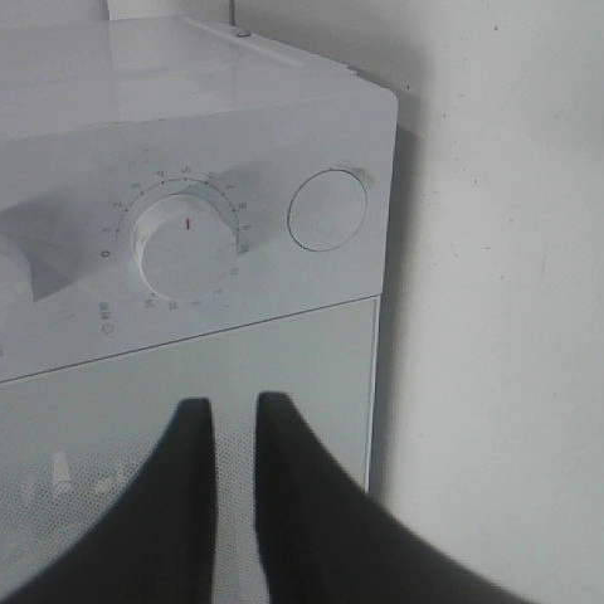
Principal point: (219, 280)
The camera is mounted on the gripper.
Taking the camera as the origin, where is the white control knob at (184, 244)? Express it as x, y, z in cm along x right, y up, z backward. -1.3, 1.2, -22.5
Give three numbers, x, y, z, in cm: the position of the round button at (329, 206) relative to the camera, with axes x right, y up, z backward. 4.4, 2.9, -25.5
